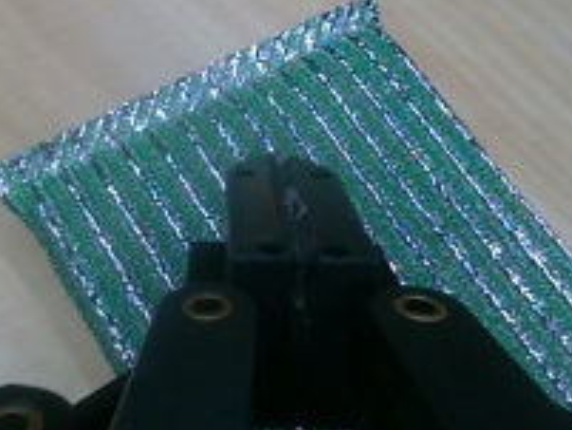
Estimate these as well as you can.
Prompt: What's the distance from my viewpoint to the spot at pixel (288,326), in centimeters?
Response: around 8.2 cm

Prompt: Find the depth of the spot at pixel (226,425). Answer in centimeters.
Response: around 5.6 cm

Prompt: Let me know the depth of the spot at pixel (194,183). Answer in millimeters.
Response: around 117 mm

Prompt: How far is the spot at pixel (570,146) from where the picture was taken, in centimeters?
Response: around 15.5 cm

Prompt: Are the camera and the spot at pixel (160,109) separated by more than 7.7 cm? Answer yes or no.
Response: yes

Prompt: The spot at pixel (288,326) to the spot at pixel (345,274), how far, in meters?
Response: around 0.010 m

